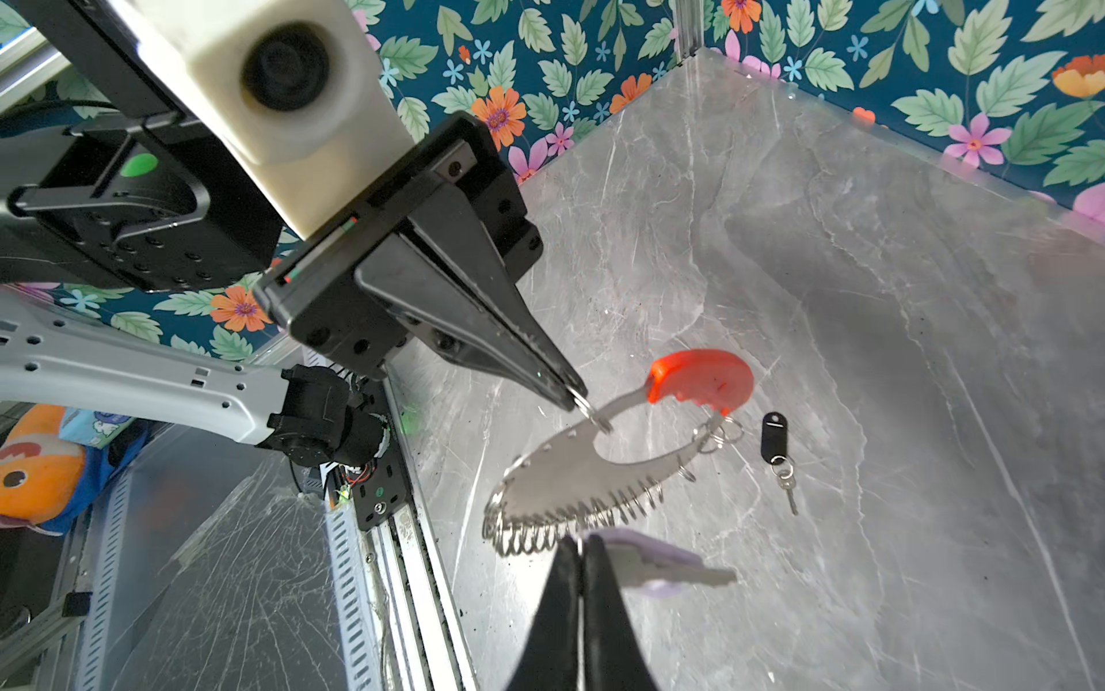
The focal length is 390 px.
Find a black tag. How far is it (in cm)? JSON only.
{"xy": [773, 437], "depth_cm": 37.4}
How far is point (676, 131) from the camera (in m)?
0.61
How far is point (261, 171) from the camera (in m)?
0.10
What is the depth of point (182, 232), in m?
0.17
